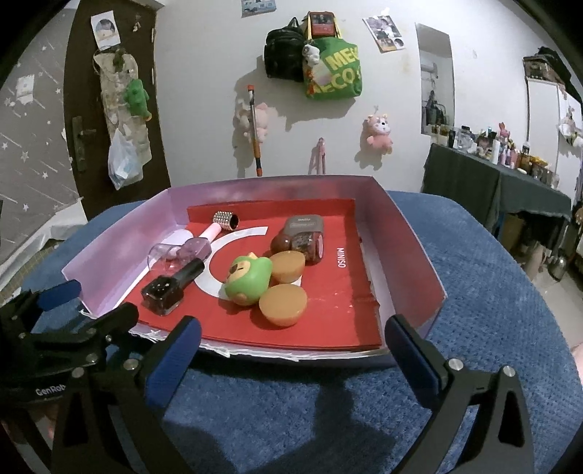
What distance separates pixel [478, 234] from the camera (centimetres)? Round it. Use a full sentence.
Pixel [478, 234] is at a depth of 26 centimeters.
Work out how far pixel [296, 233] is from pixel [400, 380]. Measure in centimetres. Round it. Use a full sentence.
Measured point to point, pixel [296, 233] and pixel [400, 380] are 17 centimeters apart.
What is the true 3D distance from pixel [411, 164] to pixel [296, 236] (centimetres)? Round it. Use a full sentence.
The distance of pixel [411, 164] from pixel [296, 236] is about 144 centimeters.
